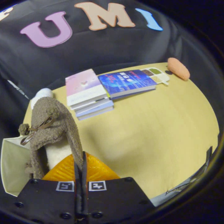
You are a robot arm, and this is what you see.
From where the picture was taken, point (127, 83) is about 474 mm away.
Measured point to point, the blue book at (127, 82) and the yellow table at (153, 130) are 277 mm apart.
The distance of the cream storage box at (12, 165) from the small colour-swatch card at (156, 74) is about 911 mm.
Seen from the camera, point (63, 51) lies at a depth of 540 mm.
Measured from the camera, the cream storage box at (12, 165) is 183 mm away.
